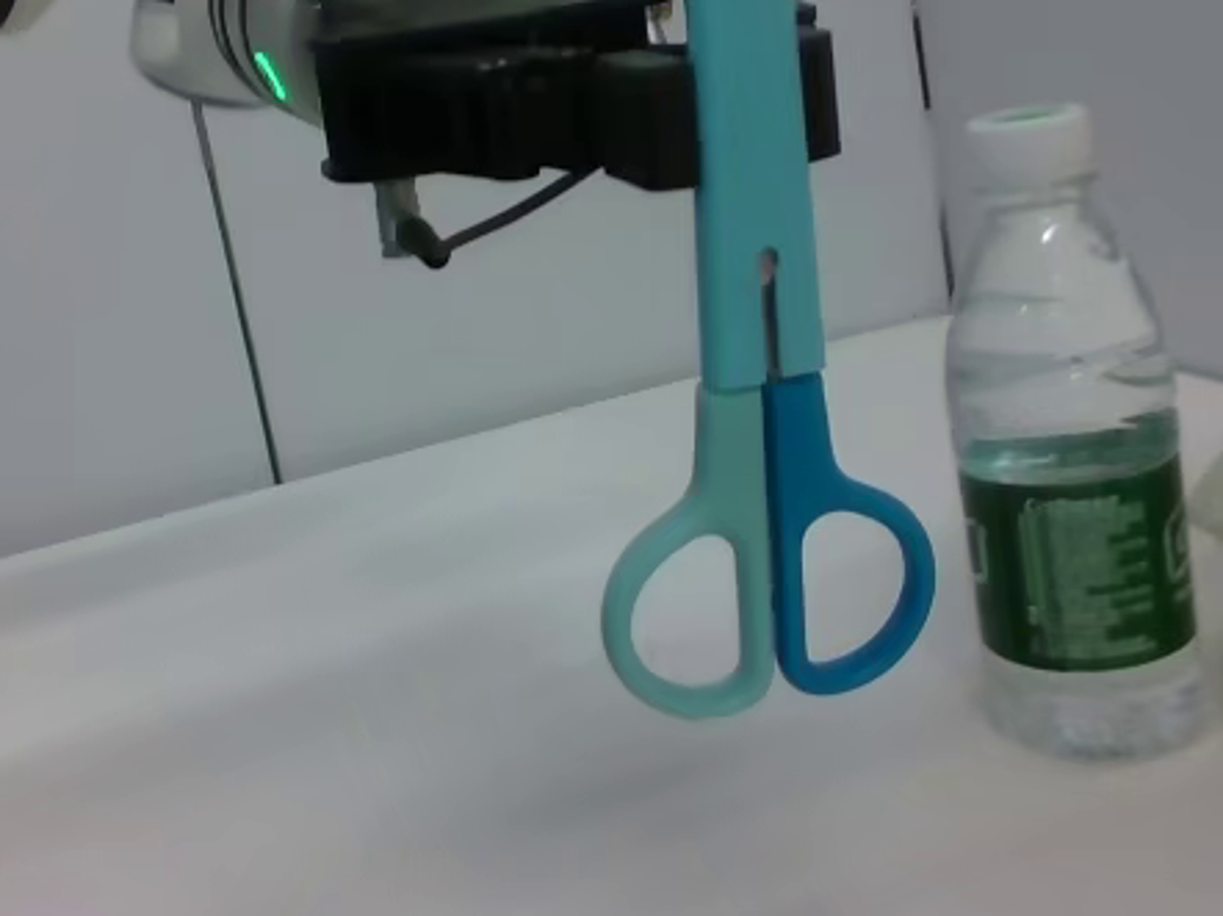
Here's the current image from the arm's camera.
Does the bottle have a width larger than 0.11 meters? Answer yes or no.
no
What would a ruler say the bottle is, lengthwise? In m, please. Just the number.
0.177
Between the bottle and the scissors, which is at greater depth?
bottle
